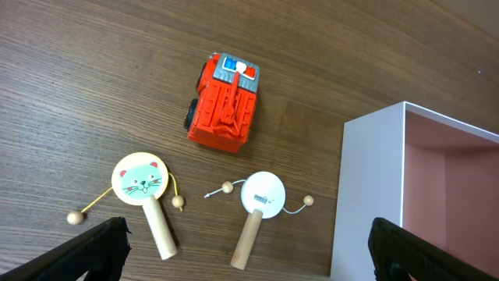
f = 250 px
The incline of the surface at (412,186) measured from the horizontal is 1°.
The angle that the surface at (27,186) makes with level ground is 0°.
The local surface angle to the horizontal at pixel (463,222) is 89°.
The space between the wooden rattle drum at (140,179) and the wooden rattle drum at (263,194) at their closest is 0.05 m.
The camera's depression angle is 69°.
